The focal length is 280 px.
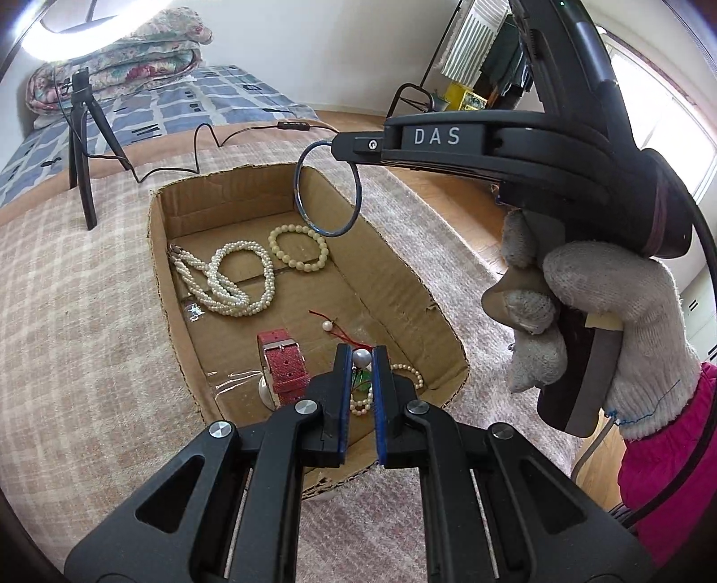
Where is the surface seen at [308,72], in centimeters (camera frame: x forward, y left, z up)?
(133.5, 31.5, 130.3)

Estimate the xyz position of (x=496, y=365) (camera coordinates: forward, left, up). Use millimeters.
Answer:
(257, -144, -87)

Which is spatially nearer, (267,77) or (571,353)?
(571,353)

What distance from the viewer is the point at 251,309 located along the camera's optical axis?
21.0 cm

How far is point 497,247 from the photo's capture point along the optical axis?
111.9 centimetres

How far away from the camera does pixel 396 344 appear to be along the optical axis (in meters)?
0.237

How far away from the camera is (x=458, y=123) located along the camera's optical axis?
0.072 meters

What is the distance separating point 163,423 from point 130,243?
7.50 inches

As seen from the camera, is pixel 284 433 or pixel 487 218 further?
pixel 487 218

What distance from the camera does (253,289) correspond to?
0.749 feet

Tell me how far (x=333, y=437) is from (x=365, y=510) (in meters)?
0.138

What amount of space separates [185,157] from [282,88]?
142.4 centimetres

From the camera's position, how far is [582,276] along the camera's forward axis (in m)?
0.063

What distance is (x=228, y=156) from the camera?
1.187ft

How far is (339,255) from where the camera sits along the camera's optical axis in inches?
10.73

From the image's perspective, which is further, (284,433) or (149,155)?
(149,155)

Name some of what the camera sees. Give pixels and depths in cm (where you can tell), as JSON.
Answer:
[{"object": "twisted pearl necklace", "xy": [233, 282]}, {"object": "red watch strap", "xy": [283, 366], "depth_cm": 13.7}, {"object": "dark blue bangle", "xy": [326, 189]}, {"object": "cream bead bracelet", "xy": [297, 247]}, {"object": "open cardboard box", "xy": [395, 265], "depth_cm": 22.7}]

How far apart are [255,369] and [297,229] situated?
15.1cm
